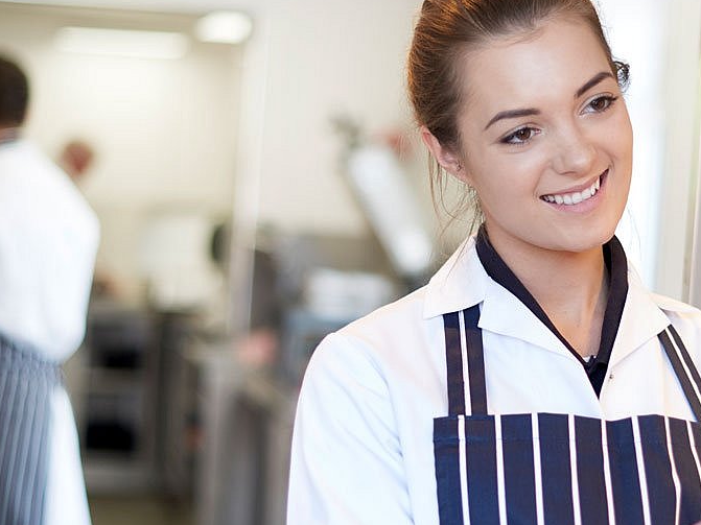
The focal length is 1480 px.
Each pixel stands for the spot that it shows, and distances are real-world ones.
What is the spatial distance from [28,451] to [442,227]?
218cm

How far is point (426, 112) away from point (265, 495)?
11.8 ft

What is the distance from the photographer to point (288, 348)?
4721mm

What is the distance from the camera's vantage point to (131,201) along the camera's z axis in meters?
5.70

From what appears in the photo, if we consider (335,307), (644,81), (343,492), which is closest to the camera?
(343,492)

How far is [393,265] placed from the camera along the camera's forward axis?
5.19 m

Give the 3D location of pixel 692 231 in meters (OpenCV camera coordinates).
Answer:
(0.42, -0.04, 1.82)

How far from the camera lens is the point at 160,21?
5.61m

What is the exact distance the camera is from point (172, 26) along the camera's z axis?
5640mm

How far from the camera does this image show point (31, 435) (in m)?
3.49

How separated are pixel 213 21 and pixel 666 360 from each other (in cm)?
442

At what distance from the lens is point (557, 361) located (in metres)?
1.22

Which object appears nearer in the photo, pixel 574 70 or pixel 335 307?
pixel 574 70

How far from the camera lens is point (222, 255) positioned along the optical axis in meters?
5.55

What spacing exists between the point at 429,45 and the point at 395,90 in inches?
157

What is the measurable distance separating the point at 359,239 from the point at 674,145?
323 cm

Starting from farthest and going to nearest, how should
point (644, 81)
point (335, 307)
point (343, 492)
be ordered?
point (335, 307) > point (644, 81) > point (343, 492)

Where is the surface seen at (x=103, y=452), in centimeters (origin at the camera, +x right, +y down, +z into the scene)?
(-97, 75, 593)

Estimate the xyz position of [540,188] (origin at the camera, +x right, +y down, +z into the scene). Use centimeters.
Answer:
(16, -6, 124)

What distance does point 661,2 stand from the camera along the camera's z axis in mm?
3799

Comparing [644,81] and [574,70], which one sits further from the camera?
[644,81]

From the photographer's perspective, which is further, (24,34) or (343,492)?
(24,34)

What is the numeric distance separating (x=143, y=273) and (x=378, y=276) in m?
0.96
